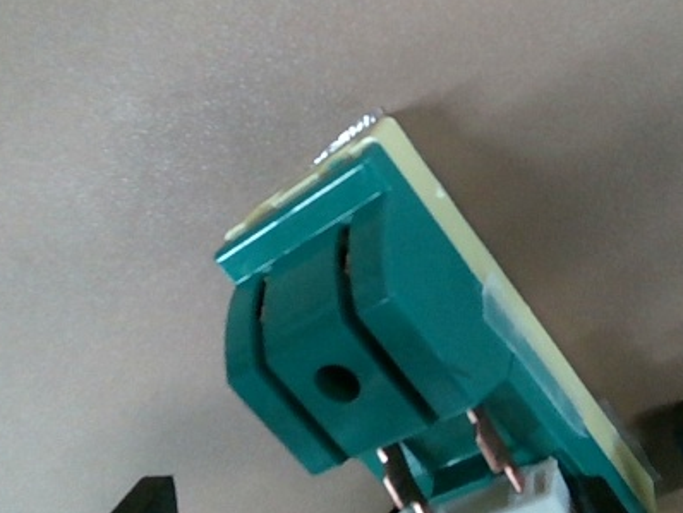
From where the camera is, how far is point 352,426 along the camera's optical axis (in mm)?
124

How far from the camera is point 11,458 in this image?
0.755ft

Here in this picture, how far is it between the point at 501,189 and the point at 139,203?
89mm

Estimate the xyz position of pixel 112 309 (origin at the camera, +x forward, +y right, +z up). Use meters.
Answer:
(0.189, -0.062, -0.014)

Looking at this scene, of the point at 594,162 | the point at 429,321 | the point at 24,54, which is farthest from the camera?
the point at 24,54

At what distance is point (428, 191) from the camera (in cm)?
13.9

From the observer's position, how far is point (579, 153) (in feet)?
0.445

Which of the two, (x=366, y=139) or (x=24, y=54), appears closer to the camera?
(x=366, y=139)

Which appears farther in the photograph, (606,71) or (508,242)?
(508,242)

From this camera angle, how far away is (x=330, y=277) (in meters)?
0.120

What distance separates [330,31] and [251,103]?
2.5 centimetres

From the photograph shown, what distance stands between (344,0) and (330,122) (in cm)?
2.6

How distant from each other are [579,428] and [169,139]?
11.5 centimetres

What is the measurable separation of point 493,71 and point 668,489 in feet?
0.394

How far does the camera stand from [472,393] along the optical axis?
4.55 inches

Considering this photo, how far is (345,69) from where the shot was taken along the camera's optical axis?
5.57 inches

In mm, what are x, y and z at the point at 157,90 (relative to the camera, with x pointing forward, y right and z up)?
(156, -42, 38)

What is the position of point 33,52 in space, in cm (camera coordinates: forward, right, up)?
(16.0, -7.0, 4.7)

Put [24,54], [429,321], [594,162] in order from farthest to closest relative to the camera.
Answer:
1. [24,54]
2. [594,162]
3. [429,321]

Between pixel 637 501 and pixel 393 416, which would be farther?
pixel 637 501

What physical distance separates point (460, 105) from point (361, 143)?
0.078 ft

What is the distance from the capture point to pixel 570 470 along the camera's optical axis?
0.448 ft

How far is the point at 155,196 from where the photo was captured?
0.554ft
